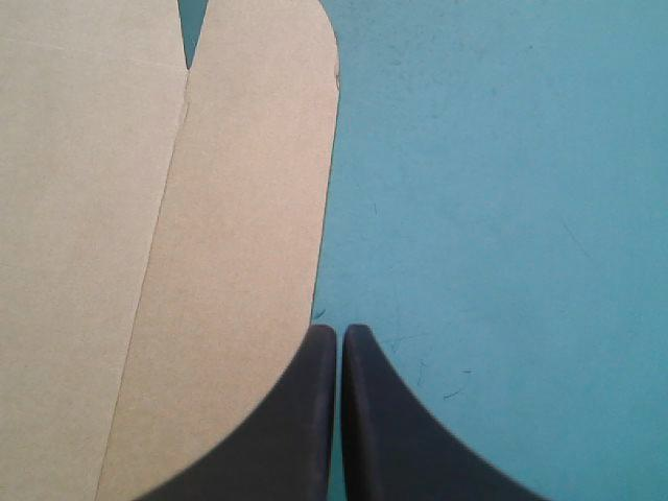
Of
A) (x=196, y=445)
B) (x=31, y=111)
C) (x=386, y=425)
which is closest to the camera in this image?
(x=386, y=425)

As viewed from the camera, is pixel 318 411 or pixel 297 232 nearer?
pixel 318 411

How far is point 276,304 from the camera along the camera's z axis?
0.297 m

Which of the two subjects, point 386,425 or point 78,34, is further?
point 78,34

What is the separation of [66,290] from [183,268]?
0.216 ft

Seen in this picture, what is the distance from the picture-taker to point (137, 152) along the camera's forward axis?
32.3cm

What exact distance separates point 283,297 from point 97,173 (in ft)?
0.453

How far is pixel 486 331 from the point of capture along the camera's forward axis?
0.295 metres

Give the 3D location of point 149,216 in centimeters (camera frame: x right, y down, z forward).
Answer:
(-11.0, -0.6, 31.1)

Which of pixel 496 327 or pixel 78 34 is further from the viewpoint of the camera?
pixel 78 34

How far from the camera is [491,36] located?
34.9 cm

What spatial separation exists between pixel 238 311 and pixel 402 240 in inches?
4.13

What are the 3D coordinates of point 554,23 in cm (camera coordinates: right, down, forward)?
(15.0, -13.7, 35.1)

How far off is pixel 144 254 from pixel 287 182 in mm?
95

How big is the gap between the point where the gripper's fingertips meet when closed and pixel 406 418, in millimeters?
43

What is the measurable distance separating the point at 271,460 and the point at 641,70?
1.215ft

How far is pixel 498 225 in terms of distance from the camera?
31.2 centimetres

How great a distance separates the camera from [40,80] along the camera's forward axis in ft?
1.101

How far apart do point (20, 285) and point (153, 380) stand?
9.6 cm

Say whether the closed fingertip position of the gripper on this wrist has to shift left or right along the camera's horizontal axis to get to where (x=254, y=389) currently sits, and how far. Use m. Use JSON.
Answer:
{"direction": "left", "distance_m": 0.044}

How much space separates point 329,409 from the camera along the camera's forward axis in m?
0.089

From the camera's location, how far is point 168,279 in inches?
11.83

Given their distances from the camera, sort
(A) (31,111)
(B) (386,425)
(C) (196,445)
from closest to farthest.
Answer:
(B) (386,425) < (C) (196,445) < (A) (31,111)

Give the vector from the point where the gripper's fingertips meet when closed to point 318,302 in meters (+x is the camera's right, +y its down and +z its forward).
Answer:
(-0.009, 0.012, 0.176)

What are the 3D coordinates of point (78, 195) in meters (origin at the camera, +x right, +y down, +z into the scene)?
(-0.153, -0.018, 0.314)

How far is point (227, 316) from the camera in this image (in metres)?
0.295

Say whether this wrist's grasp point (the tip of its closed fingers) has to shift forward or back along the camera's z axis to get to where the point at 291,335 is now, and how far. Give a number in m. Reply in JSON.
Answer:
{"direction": "forward", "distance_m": 0.170}
